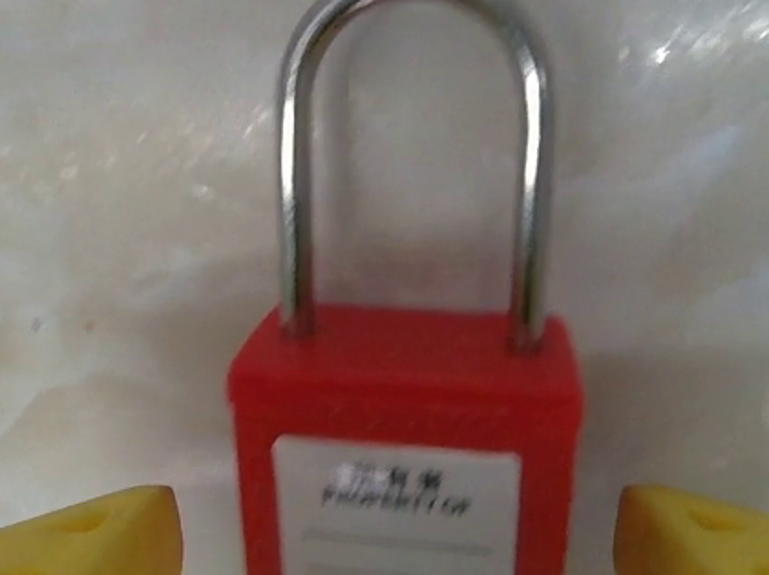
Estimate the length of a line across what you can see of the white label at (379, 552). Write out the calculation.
Physical span ≈ 2.7 cm
Endpoints: (281, 545), (514, 563)
Span in the image = √((514 - 281)² + (563 - 545)²) = 234 px
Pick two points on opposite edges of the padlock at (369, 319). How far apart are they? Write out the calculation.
Physical span ≈ 3.7 cm
Endpoints: (263, 319), (559, 319)
Span in the image = 559 - 263 = 296 px
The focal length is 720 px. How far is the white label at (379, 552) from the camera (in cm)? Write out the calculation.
Depth = focal length · physical span / span in the image = 720 · 2.7 / 234 = 8.3 cm
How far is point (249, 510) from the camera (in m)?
0.083
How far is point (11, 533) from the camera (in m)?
0.076
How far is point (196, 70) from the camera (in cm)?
8.9
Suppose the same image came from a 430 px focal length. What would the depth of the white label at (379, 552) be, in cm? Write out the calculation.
Depth = focal length · physical span / span in the image = 430 · 2.7 / 234 = 5.0 cm
